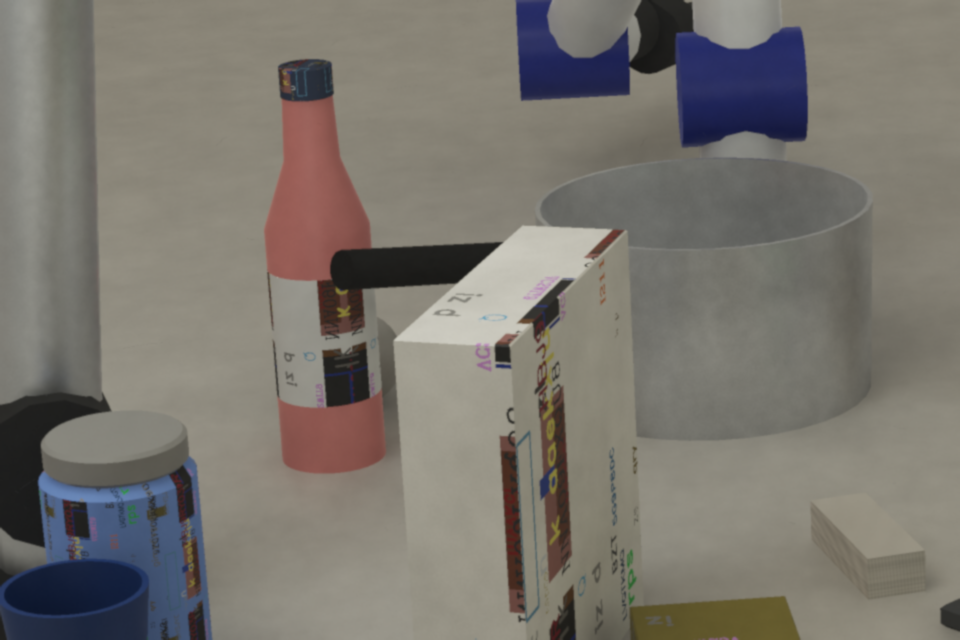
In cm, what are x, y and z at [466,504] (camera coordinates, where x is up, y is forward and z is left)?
(-8.1, 136.1, 0.6)

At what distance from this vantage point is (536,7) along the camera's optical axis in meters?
2.226

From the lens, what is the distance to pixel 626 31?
2.211 m

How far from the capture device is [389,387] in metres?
1.854

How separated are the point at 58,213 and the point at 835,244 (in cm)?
49.3

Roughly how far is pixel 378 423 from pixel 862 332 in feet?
0.952

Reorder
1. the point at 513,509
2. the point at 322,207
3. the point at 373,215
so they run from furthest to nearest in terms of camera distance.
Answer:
1. the point at 373,215
2. the point at 322,207
3. the point at 513,509

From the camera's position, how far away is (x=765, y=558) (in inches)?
63.12

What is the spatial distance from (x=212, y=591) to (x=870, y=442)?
399mm

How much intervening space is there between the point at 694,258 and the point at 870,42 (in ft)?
3.323

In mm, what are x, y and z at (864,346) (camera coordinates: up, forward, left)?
(-16, 1818, -226)

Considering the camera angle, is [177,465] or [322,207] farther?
[322,207]

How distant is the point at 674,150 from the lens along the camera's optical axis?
2.394 metres

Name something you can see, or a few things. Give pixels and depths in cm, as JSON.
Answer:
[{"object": "pot", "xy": [713, 306], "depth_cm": 174.8}, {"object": "bottle", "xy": [307, 297], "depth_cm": 172.7}]

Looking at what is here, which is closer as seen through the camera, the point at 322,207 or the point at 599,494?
the point at 599,494

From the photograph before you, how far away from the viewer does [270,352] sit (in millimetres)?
1975

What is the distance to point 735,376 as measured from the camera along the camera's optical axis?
176.3cm

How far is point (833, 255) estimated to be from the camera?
1.768m
